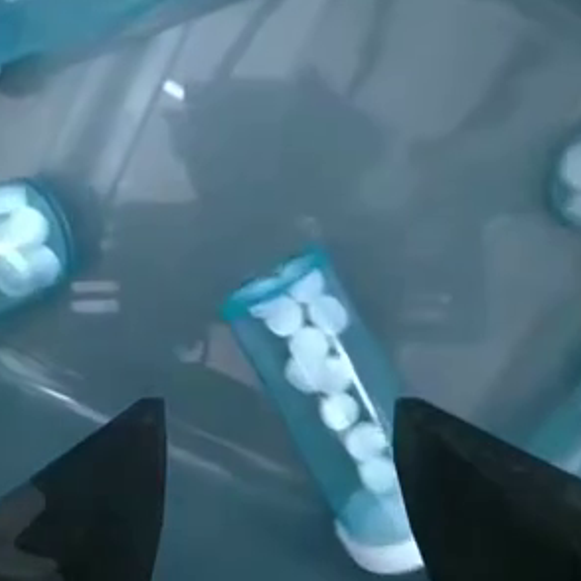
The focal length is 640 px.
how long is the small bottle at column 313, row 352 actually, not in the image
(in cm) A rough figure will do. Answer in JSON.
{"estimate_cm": 6}
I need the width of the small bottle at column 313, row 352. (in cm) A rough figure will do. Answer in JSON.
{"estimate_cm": 2}
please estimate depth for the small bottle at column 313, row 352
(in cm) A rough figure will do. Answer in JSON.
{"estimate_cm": 13}
